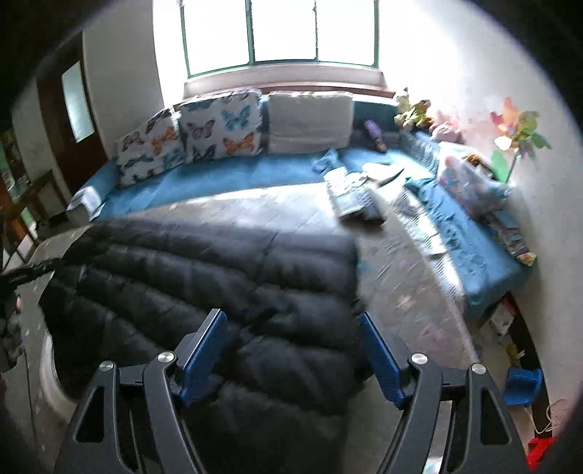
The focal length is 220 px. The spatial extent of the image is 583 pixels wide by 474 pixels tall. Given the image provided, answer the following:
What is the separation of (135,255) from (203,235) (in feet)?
0.27

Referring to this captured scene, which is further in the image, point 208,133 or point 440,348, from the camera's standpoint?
point 208,133

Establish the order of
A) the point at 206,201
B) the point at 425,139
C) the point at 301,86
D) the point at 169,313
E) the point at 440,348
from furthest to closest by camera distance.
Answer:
the point at 301,86
the point at 425,139
the point at 206,201
the point at 440,348
the point at 169,313

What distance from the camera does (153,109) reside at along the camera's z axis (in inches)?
52.32

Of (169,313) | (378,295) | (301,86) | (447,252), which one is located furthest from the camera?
(301,86)

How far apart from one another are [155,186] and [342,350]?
1.60m

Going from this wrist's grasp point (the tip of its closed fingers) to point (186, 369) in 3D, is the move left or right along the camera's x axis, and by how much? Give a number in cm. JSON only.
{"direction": "left", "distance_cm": 3.9}

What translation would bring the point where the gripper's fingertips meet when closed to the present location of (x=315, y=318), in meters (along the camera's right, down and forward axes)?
(0.014, 0.011, 0.020)

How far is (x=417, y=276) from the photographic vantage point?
27.1cm

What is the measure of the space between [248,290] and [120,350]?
12.4 centimetres

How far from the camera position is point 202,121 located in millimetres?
1344

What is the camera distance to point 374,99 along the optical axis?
1.42 metres

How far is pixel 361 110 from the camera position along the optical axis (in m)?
1.39

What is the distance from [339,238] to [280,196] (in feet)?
0.82

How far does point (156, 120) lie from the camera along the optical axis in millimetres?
1293

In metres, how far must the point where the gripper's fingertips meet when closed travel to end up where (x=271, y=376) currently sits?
0.04

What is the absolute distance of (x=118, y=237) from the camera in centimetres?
22.4

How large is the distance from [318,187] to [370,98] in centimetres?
154.8

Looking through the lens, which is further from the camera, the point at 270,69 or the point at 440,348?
the point at 270,69

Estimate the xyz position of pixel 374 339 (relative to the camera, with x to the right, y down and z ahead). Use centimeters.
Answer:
(3.6, 3.9, 8.8)

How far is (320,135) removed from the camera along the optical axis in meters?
1.43

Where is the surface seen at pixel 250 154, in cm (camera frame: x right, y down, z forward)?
(-30.6, -68.7, 148.9)

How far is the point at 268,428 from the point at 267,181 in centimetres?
117.9

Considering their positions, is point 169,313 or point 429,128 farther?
point 429,128

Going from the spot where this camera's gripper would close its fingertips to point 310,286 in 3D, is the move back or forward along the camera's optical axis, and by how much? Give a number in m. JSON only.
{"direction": "forward", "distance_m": 0.041}

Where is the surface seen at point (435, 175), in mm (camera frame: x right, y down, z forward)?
(854, -445, 1089)

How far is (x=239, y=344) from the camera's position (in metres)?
0.14
